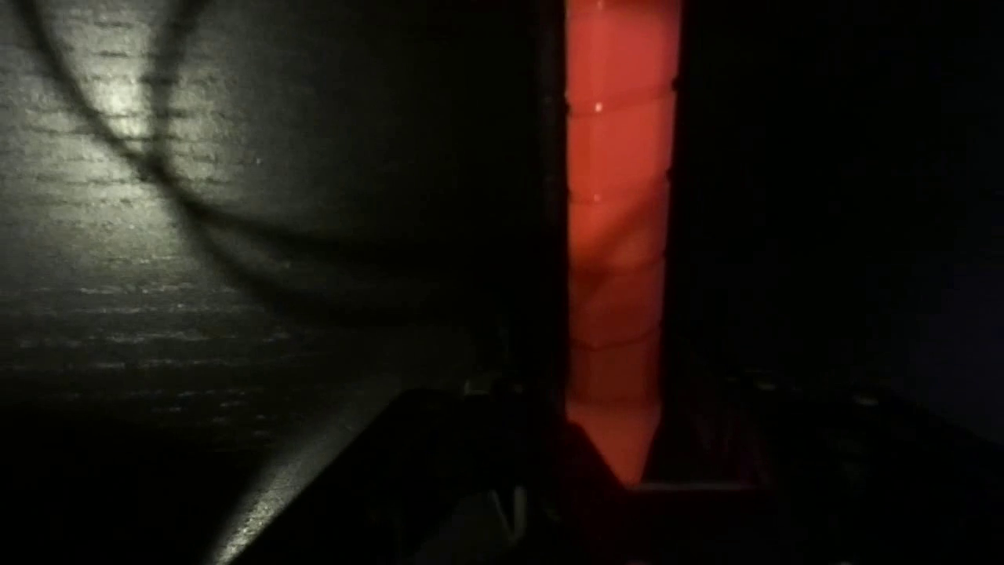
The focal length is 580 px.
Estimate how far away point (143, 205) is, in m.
0.14
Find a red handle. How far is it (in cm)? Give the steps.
Location: (620, 180)
Opposite edges: (568, 244), (665, 244)
Size in the image = 665 - 568 = 97 px
True size: about 2.4 cm
Depth = focal length * true size / size in the image = 580 * 2.4 / 97 = 14.4 cm
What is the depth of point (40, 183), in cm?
13.7
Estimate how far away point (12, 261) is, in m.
0.14
